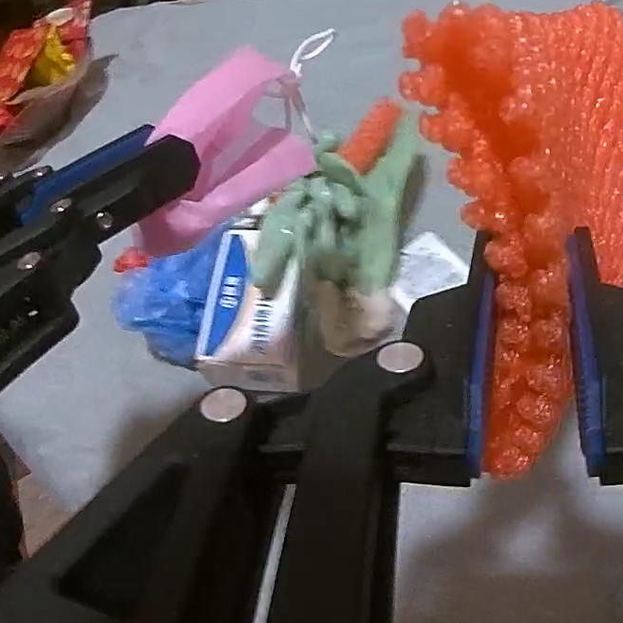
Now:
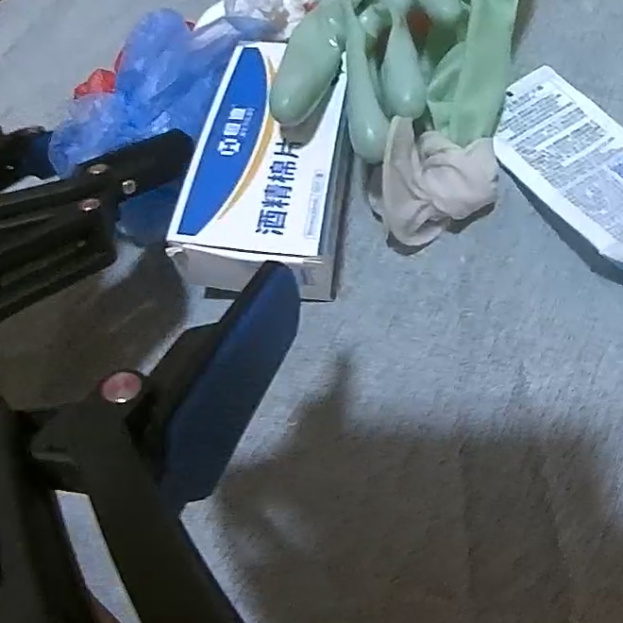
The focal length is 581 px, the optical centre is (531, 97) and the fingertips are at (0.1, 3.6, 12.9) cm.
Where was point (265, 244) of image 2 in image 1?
[255, 360]
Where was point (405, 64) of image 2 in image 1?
[330, 245]
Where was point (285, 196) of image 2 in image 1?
[265, 331]
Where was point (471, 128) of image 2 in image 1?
[372, 285]
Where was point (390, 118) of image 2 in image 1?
[322, 281]
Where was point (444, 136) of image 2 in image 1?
[356, 290]
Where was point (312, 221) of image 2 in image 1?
[283, 345]
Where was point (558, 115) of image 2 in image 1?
[433, 268]
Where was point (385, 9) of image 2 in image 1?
[315, 207]
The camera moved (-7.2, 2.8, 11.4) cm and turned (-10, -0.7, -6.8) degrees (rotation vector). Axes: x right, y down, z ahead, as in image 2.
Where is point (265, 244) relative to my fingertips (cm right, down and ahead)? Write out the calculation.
In image 1: (255, 360)
Lens distortion: too large to triangulate
Depth by eye ≈ 16.2 cm
Right of the camera ≈ -8.2 cm
Down from the camera ≈ 4.6 cm
From the fingertips = (right, down, depth) - fingertips = (-8.2, 4.6, 16.2) - (0.1, 3.6, 12.9) = (-8.3, 1.0, 3.3) cm
Is that point where the fingertips would close? no
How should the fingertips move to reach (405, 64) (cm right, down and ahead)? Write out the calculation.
In image 1: (330, 245)
Lens distortion: too large to triangulate
Depth by eye ≈ 19.7 cm
Right of the camera = (x - centre x) · depth / focal length = (405 - 531) · 19.7 / 581 = -4.3 cm
Down from the camera = (y - centre y) · depth / focal length = (64 - 97) · 19.7 / 581 = -1.1 cm
From the fingertips = (right, down, depth) - fingertips = (-4.3, -1.1, 19.7) - (0.1, 3.6, 12.9) = (-4.4, -4.7, 6.8) cm
Is that point where the fingertips would close? no
